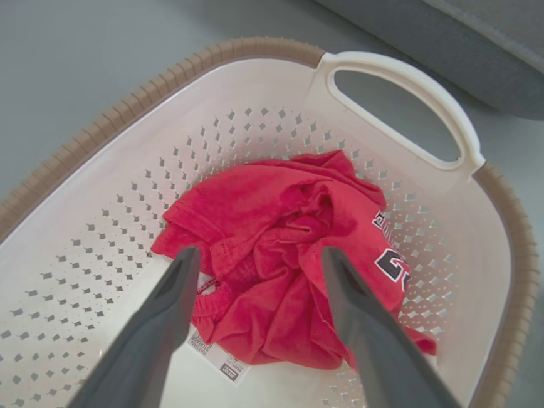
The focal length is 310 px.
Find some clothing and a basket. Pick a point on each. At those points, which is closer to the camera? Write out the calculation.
Clothing: pixel (274, 209), depth ≈ 22.3 cm
Basket: pixel (24, 306), depth ≈ 18.0 cm
Depths: 18.0 < 22.3
Closer: basket
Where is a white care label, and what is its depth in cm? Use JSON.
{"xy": [232, 369], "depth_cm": 26.8}
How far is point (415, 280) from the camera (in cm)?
21.9
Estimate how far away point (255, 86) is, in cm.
18.3
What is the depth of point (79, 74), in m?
0.369
